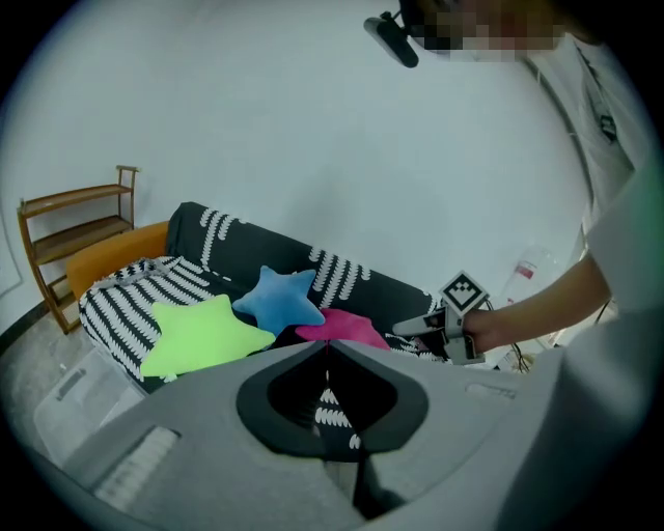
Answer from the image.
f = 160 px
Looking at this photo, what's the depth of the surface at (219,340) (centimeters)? 33.0 centimeters.
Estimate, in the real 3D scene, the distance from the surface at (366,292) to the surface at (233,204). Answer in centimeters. 80.8 centimeters.
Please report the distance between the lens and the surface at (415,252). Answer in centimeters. 78.0 centimeters.
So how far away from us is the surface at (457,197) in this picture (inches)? 25.9 inches.
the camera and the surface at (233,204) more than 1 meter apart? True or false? False.
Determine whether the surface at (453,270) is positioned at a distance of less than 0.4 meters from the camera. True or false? False.
